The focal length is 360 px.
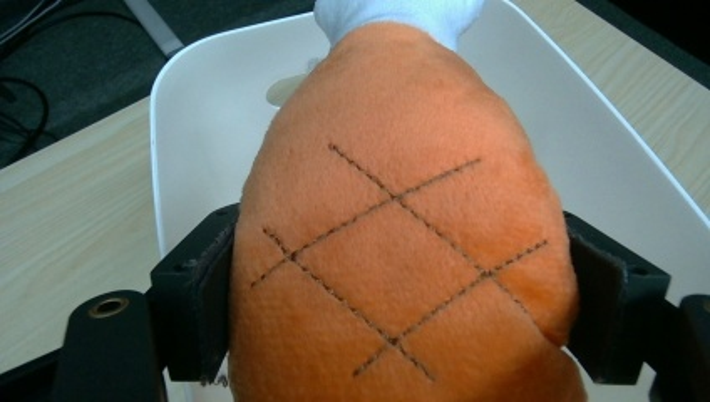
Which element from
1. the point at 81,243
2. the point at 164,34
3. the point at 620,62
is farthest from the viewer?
the point at 164,34

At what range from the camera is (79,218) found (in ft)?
0.93

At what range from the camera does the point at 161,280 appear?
0.06 meters

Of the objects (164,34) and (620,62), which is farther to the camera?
(164,34)

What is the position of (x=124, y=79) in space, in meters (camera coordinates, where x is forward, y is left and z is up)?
(1.169, 0.747, 0.395)

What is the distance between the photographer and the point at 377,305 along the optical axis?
0.06 meters

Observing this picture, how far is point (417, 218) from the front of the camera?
6.3 cm

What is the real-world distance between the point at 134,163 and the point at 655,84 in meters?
0.49

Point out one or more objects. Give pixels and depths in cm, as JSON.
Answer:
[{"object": "orange plush drumstick", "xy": [402, 243], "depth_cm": 6.2}]

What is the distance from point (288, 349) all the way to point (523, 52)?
0.624 feet

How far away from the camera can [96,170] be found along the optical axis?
0.984 ft

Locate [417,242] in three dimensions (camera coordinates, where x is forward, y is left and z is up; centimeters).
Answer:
(6.2, -1.1, -0.7)

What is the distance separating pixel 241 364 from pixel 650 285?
75 mm

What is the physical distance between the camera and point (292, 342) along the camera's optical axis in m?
0.06

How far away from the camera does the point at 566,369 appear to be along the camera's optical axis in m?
0.06

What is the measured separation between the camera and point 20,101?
3.683 feet

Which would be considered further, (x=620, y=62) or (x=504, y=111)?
(x=620, y=62)

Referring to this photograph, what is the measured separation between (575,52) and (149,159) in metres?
0.42
